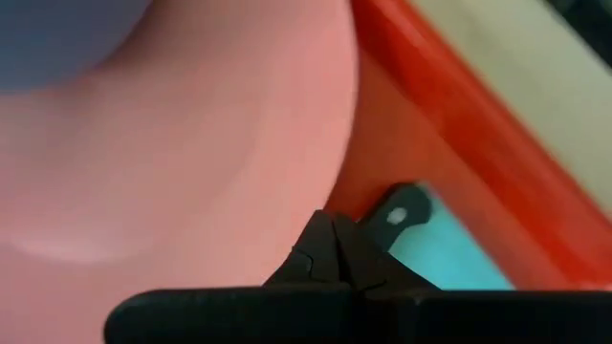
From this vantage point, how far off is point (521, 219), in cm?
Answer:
14.0
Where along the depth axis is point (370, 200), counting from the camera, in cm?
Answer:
14.3
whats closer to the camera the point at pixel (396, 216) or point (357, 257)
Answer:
point (357, 257)
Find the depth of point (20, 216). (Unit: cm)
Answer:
14.3
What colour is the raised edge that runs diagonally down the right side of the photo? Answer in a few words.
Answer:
Red-orange
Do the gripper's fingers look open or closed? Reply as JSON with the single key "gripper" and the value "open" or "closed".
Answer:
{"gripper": "closed"}
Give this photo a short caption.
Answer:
Blurry close-up of a pink dish-like object
